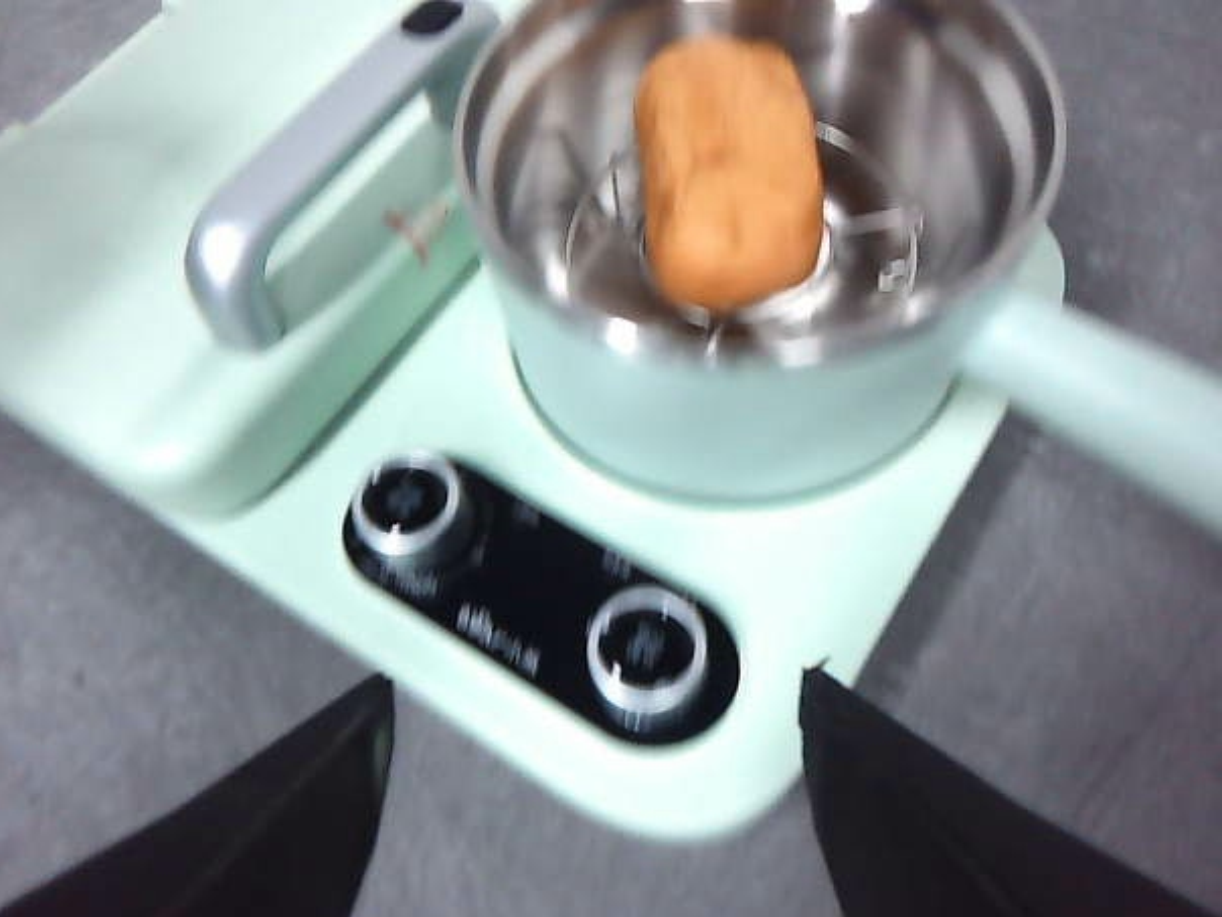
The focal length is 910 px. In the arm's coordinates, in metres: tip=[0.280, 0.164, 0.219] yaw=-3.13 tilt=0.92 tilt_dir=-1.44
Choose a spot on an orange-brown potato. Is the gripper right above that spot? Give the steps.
Orange-brown potato: pixel (721, 112)
Going straight down, the gripper lands at: (677, 892)
Error right in the picture ~ 0.027 m
Error up in the picture ~ 0.177 m
Picture right, in the arm's axes = (cos(yaw), sin(yaw)) = (cos(-3.13), sin(-3.13)) = (-1.000, -0.012)
Picture up, in the arm's axes = (-sin(yaw), cos(yaw)) = (0.012, -1.000)
Move = error right * picture right + error up * picture up = 0.027 * (-1.000, -0.012) + 0.177 * (0.012, -1.000) = (-0.025, -0.177) m
Target = tip + move = (0.280, 0.164) + (-0.025, -0.177) = (0.255, -0.013) m
Length of the move = sqrt((-0.025)**2 + (-0.177)**2) = 0.179 m
Lined up (within 0.02 m)? 0.179 >= 0.02, so no
